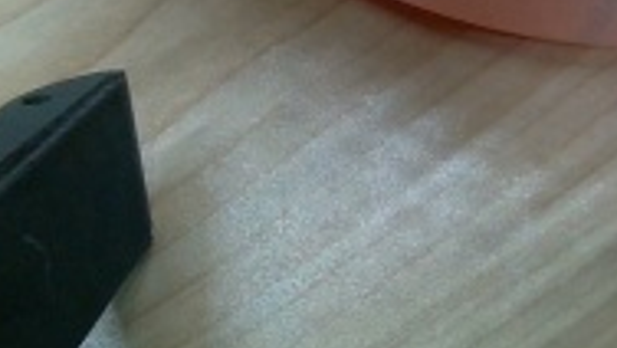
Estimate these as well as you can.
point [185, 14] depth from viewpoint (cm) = 11.3
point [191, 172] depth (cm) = 10.5
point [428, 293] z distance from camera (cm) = 9.4
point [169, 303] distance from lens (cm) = 10.0
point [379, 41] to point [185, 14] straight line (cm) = 3.0
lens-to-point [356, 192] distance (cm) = 10.0
